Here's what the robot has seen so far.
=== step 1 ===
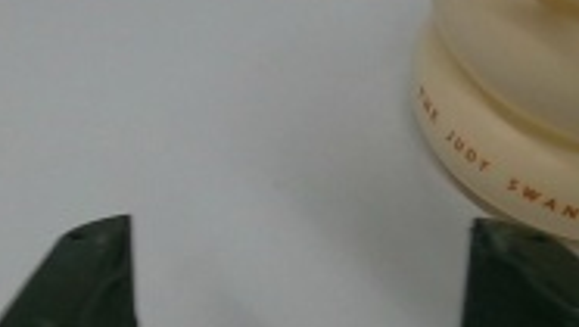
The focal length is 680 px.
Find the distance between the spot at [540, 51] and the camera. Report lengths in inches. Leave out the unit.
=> 5.7
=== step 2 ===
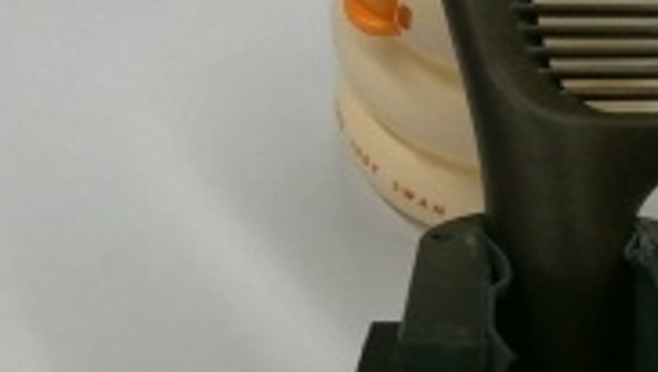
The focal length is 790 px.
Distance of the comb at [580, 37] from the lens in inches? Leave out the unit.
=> 3.7
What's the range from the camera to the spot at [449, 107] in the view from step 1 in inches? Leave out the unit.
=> 7.0
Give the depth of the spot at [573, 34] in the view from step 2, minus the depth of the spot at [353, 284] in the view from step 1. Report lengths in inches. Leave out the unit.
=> -3.2
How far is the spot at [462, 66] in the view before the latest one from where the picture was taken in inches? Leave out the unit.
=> 6.9
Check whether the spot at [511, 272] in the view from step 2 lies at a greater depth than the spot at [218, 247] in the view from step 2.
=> No
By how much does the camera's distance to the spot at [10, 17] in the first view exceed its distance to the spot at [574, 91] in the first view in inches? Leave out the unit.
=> 4.1
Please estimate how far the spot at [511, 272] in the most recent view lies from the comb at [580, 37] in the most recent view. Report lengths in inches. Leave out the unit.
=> 1.2
